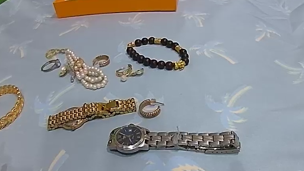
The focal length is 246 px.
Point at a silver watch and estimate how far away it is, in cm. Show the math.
Location: (174, 140)
Edges: (108, 139), (239, 139)
Span in the image = 239 − 108 = 131 px
Real span ≈ 9.4 cm
Depth = focal length × real span / span in the image = 246 × 9.4 / 131 = 17.7 cm
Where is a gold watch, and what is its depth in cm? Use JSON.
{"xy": [91, 114], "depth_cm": 18.6}
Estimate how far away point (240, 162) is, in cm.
16.4
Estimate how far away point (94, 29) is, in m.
0.31
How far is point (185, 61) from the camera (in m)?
0.25
